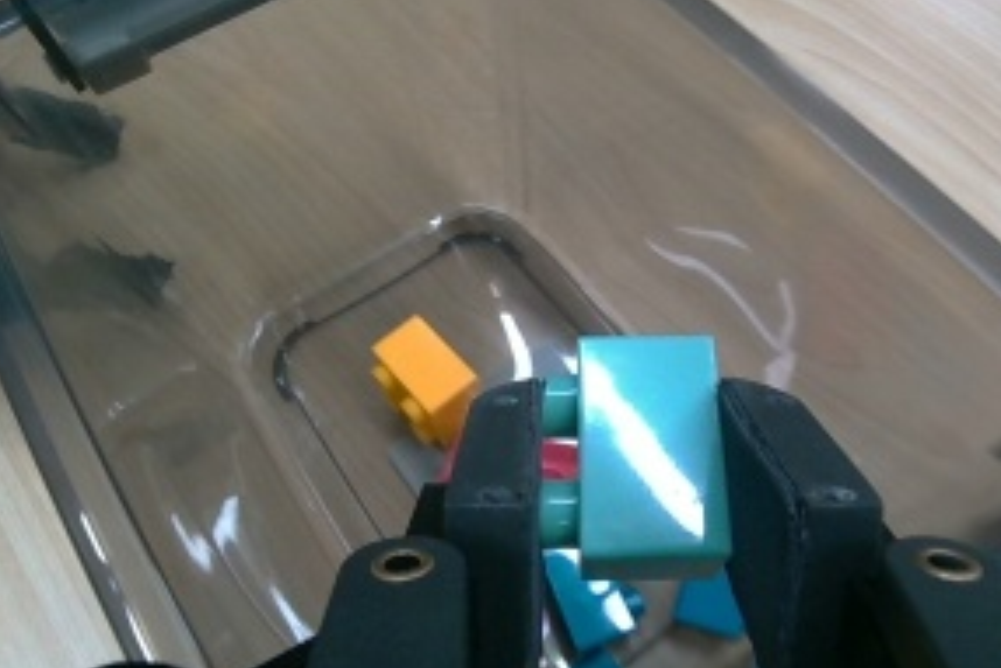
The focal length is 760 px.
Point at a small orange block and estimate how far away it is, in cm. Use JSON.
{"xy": [425, 372], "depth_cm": 23.7}
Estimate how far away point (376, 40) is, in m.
0.240
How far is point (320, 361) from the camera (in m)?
0.280
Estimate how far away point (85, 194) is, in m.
0.223
